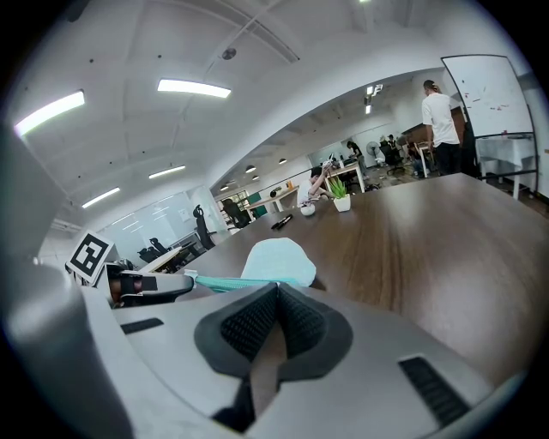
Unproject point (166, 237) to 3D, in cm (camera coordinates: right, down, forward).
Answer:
(-401.1, 60.8, 380.2)

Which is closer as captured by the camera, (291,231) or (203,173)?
(291,231)

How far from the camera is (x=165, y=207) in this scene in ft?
12.73

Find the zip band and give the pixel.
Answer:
(225,281)

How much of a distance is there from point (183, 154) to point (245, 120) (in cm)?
277.9

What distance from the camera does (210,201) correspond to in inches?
202.16

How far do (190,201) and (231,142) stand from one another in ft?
9.47

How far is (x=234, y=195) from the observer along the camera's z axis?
18.296 ft

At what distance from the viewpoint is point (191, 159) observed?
445.3cm

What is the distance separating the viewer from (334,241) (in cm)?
28.9

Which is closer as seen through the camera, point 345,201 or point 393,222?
point 393,222

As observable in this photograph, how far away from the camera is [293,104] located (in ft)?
7.07

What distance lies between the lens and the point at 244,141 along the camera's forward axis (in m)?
3.20

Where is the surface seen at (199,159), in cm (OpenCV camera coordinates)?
(-331.3, -257.7, 466.0)

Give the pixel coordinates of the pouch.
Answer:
(277, 261)

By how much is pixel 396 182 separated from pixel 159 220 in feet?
24.09

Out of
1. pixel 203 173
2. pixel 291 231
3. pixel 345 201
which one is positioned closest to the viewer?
pixel 345 201

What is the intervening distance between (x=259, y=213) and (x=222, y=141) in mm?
2625

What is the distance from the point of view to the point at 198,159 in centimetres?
470.2
